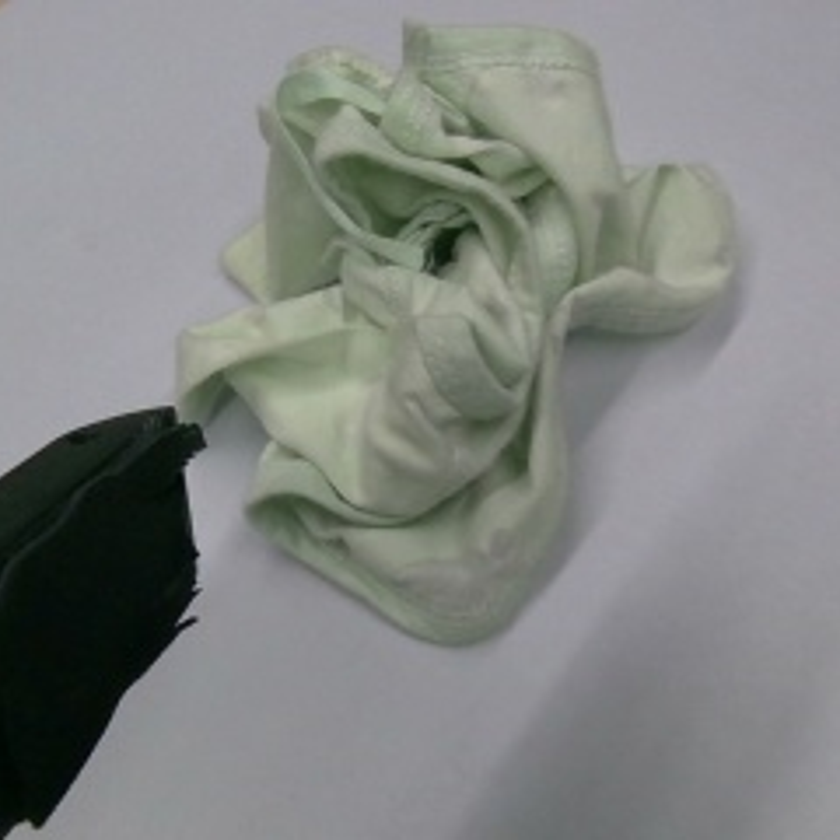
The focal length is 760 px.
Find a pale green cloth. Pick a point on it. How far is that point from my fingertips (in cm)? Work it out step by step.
Where the fingertips would meet: pixel (572, 433), depth ≈ 11.2 cm
Pale green cloth: pixel (463, 236), depth ≈ 17.2 cm
Ahead = object depth - fingertip depth = 17.2 - 11.2 = 6.0 cm
Right of the fingertips ≈ -1.9 cm
Down from the fingertips ≈ -4.4 cm
Straight-line distance = √(ahead² + right² + down²) = √(6.0² + (-1.9)² + (-4.4)²) = 7.7 cm
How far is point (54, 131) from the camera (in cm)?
26.4
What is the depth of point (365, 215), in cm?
17.4
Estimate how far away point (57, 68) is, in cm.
28.1
